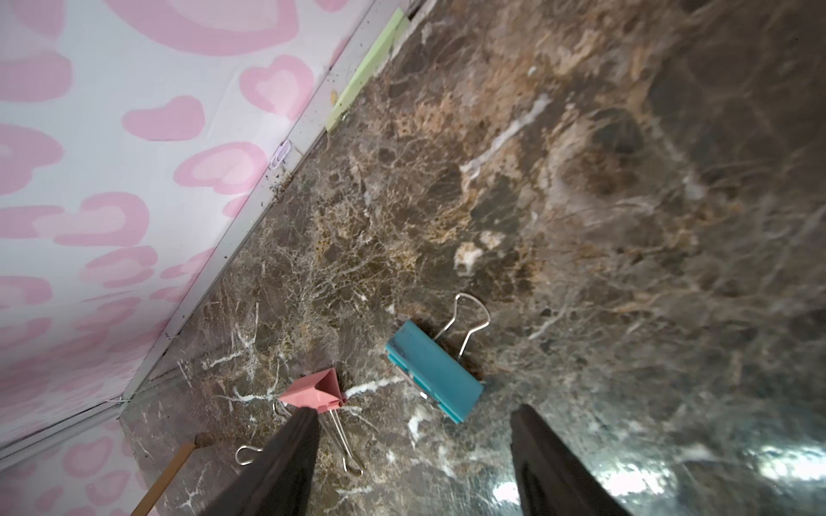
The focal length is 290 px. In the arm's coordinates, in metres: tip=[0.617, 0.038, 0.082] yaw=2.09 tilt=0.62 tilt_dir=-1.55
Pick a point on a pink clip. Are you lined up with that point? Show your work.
Pink clip: pixel (314, 391)
Where the gripper would land if it went straight down: (477, 344)
Gap right in the picture ≈ -0.105 m
Gap up in the picture ≈ -0.051 m
Picture right, in the arm's axes = (cos(yaw), sin(yaw)) = (cos(2.09), sin(2.09)) = (-0.496, 0.868)
Picture up, in the arm's axes = (-sin(yaw), cos(yaw)) = (-0.868, -0.496)
Move = gap right × picture right + gap up × picture up = -0.105 × (-0.496, 0.868) + (-0.051) × (-0.868, -0.496) = (0.096, -0.066) m
Goal = tip + move = (0.617, 0.038) + (0.096, -0.066) = (0.713, -0.028) m
Length of the move = √(0.096² + (-0.066)²) = 0.116 m
Lined up (within 0.02 m)? 0.116 ≥ 0.02, so no
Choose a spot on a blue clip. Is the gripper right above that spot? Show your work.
Blue clip: pixel (434, 373)
Where the gripper would land if it went straight down: (477, 344)
Gap right in the picture ≈ -0.016 m
Gap up in the picture ≈ -0.012 m
Picture right, in the arm's axes = (cos(yaw), sin(yaw)) = (cos(2.09), sin(2.09)) = (-0.496, 0.868)
Picture up, in the arm's axes = (-sin(yaw), cos(yaw)) = (-0.868, -0.496)
Move = gap right × picture right + gap up × picture up = -0.016 × (-0.496, 0.868) + (-0.012) × (-0.868, -0.496) = (0.018, -0.008) m
Goal = tip + move = (0.617, 0.038) + (0.018, -0.008) = (0.635, 0.030) m
Length of the move = √(0.018² + (-0.008)²) = 0.01970 m
Lined up (within 0.02 m)? 0.01970 < 0.02, so yes
